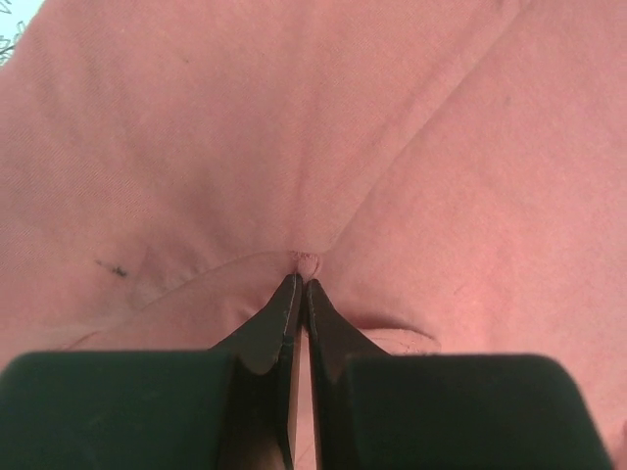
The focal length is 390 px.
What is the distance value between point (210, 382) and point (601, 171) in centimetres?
18.4

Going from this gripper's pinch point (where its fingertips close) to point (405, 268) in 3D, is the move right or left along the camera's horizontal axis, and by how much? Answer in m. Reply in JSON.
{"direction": "right", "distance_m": 0.044}

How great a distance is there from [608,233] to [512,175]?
5.9 centimetres

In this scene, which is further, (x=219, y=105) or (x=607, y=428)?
(x=607, y=428)

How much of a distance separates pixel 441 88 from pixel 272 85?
0.060 meters

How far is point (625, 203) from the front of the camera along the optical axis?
0.164 meters

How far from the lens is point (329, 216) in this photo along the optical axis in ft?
0.500

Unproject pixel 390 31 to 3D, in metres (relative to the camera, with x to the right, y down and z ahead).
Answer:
(0.028, -0.069, 0.128)

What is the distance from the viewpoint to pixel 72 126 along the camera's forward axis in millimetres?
132

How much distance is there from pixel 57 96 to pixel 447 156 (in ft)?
0.458

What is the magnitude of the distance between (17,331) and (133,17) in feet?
0.441

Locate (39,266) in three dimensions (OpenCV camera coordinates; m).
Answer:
(-0.106, 0.011, 0.151)

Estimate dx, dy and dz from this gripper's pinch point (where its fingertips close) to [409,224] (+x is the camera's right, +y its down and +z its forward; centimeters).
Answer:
(4.4, -2.4, 0.8)

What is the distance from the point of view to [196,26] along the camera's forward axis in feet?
0.399

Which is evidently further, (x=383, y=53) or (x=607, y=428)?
(x=607, y=428)

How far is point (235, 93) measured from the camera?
132 millimetres

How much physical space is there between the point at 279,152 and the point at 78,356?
116 millimetres

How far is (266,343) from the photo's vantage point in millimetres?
83

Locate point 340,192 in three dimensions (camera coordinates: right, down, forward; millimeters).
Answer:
(13, -18, 149)

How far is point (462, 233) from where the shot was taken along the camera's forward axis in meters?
0.161

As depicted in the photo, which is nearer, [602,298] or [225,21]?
[225,21]

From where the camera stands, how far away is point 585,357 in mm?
198

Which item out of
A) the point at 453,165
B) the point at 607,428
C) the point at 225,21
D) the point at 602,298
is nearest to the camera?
the point at 225,21

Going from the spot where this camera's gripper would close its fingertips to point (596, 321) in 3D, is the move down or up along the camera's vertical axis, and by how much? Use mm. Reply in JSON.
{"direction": "down", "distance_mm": 23}

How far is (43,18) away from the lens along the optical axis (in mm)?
116

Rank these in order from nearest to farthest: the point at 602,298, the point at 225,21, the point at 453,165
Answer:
the point at 225,21
the point at 453,165
the point at 602,298

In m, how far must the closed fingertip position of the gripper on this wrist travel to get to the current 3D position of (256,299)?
0.027
